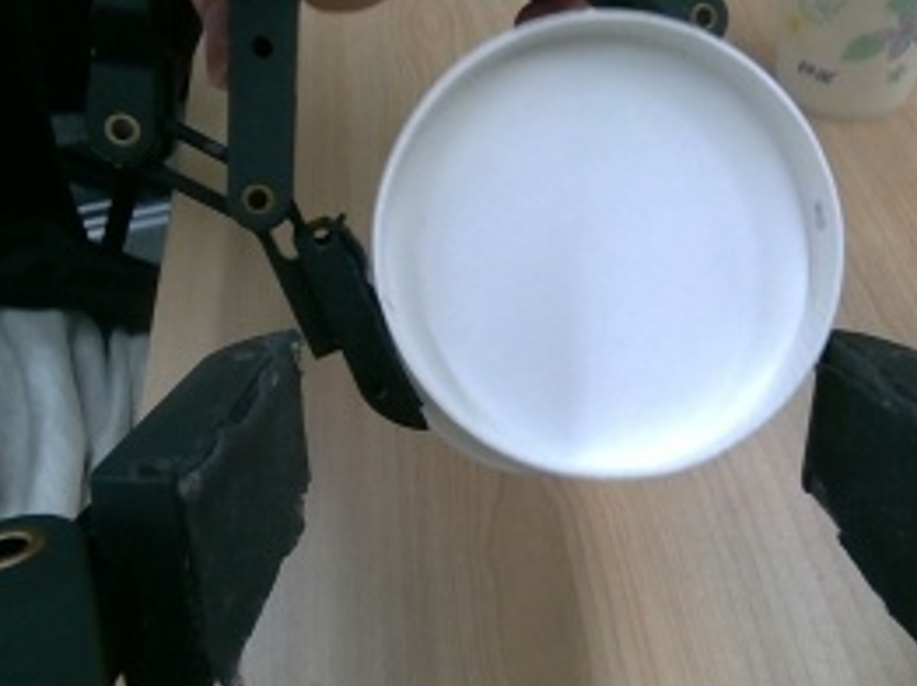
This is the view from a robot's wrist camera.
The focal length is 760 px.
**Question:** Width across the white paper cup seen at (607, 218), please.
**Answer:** 6.1 centimeters

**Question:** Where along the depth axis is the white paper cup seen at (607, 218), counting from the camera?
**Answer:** I'd estimate 11.1 centimeters.

